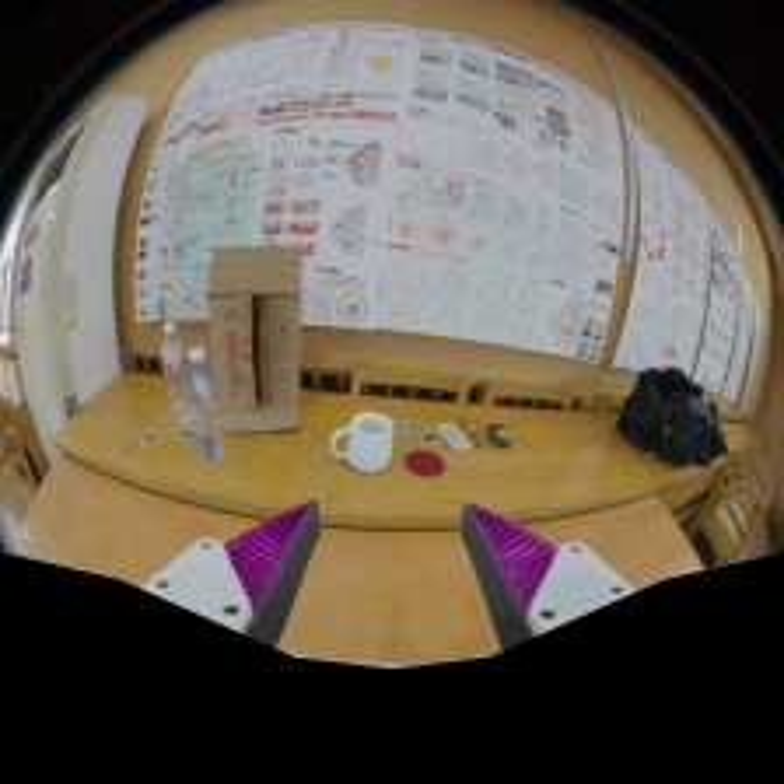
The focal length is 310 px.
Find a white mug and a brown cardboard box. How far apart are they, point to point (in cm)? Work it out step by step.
White mug: pixel (365, 442), depth ≈ 55.7 cm
Brown cardboard box: pixel (253, 334), depth ≈ 68.3 cm
Offset in the image plane ≈ 37.0 cm
Depth offset = 68.3 − 55.7 = 12.6 cm
Straight-line distance = √(offset in the image plane² + depth offset²) = √(37.0² + 12.6²) = 39.1 cm
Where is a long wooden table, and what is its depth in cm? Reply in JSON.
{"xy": [386, 491], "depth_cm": 55.5}
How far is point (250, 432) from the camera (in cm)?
65.0
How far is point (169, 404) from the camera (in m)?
0.686
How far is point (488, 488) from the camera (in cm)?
59.3
